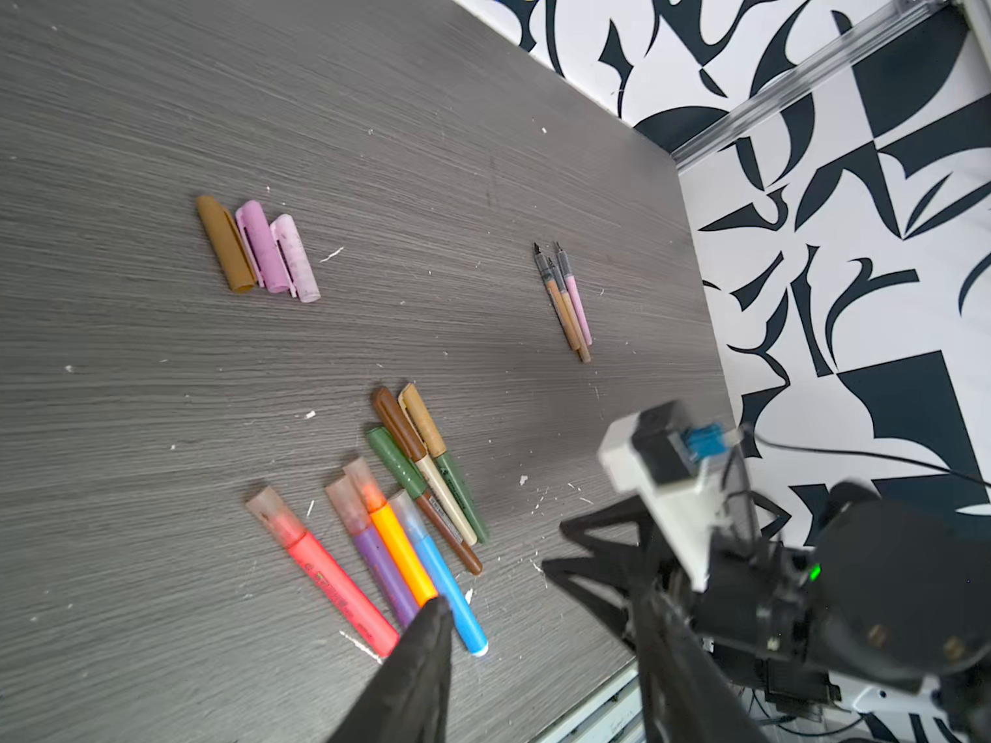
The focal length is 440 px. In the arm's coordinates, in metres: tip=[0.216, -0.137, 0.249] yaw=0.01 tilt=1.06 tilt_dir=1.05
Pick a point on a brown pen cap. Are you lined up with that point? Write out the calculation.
Brown pen cap: pixel (385, 402)
Going straight down, the gripper lands at: (264, 587)
Offset right in the image ≈ 0.051 m
Offset up in the image ≈ 0.115 m
Image right, in the arm's axes = (cos(yaw), sin(yaw)) = (cos(0.01), sin(0.01)) = (1.000, 0.010)
Image up, in the arm's axes = (-sin(yaw), cos(yaw)) = (-0.010, 1.000)
Move = offset right × image right + offset up × image up = 0.051 × (1.000, 0.010) + 0.115 × (-0.010, 1.000) = (0.050, 0.116) m
Target = tip + move = (0.216, -0.137) + (0.050, 0.116) = (0.266, -0.021) m
Length of the move = √(0.050² + 0.116²) = 0.126 m
Lined up (within 0.02 m)? 0.126 ≥ 0.02, so no
